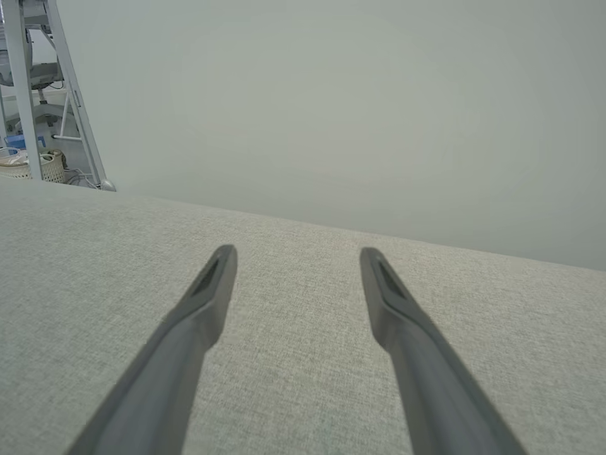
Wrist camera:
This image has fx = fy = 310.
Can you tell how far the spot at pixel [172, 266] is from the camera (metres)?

approximately 0.251 m

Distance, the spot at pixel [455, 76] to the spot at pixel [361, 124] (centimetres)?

approximately 13.4 cm

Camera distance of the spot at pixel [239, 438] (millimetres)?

approximately 139 mm

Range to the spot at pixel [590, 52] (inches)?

approximately 13.4 in

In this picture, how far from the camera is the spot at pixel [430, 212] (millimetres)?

approximately 494 mm

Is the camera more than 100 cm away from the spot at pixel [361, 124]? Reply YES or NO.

NO

